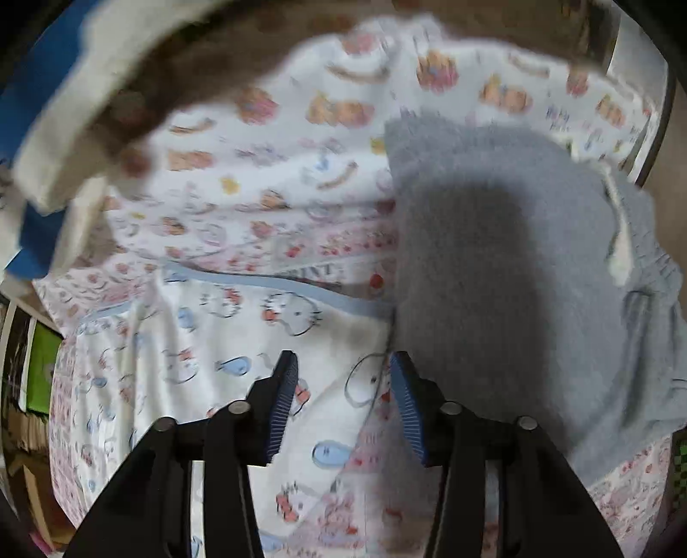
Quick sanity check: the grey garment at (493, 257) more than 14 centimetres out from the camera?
no

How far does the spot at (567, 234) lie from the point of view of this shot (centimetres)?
The depth is 8.8 centimetres.

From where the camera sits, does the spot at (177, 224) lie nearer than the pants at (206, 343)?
no

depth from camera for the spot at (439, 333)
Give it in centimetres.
That's 11.4 centimetres.

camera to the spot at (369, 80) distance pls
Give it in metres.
Close to 0.134 metres.

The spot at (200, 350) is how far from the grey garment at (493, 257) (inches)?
Just about 9.2 inches.

